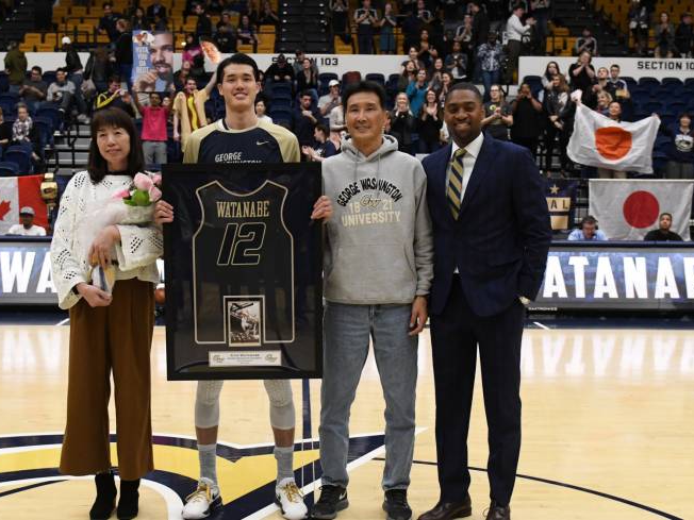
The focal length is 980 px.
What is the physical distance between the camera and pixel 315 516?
4.51 metres

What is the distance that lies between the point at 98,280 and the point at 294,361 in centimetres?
95

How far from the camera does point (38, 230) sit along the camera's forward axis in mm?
11579

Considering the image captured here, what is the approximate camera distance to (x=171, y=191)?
171 inches

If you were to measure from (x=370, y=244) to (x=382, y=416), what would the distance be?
2336 millimetres

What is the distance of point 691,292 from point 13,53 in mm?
12219

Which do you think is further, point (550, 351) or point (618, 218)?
point (618, 218)

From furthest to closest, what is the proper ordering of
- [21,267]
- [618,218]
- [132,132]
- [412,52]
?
[412,52] > [618,218] > [21,267] > [132,132]

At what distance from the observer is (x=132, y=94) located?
14714mm

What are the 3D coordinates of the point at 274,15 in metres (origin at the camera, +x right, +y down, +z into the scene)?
(-1.48, -4.98, 19.91)

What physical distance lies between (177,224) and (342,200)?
751 millimetres

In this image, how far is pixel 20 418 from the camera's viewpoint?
6.24 m

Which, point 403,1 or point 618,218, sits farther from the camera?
point 403,1

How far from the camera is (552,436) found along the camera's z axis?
6014mm

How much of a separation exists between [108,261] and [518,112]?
36.4 ft

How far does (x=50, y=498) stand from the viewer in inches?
188

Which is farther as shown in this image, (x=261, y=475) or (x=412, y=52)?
(x=412, y=52)

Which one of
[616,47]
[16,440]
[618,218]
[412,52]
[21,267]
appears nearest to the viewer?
[16,440]

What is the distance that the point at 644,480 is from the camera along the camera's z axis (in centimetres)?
519

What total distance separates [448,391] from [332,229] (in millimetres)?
908

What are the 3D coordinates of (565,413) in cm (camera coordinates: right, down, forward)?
(146, 103, 662)

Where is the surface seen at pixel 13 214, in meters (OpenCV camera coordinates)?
(-4.50, -0.62, 13.08)

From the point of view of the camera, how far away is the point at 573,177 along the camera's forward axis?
1516cm
